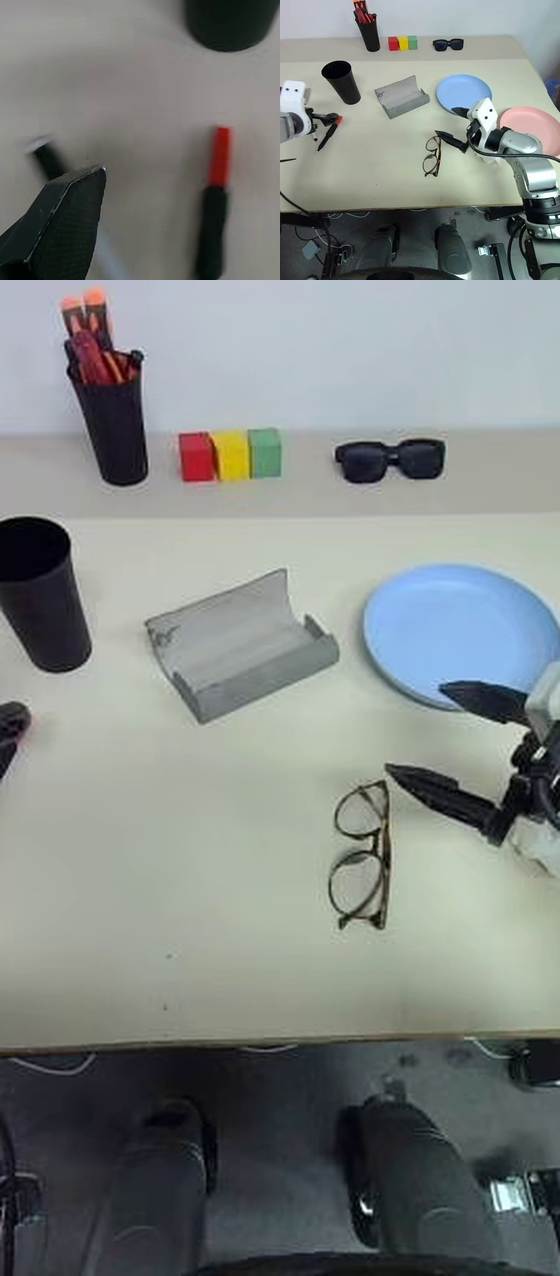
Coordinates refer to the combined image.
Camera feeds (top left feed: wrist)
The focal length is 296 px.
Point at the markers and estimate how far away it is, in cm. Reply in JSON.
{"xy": [212, 192], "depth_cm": 15.2}
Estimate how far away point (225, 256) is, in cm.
14.4
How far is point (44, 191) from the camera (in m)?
0.07
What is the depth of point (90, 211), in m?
0.09
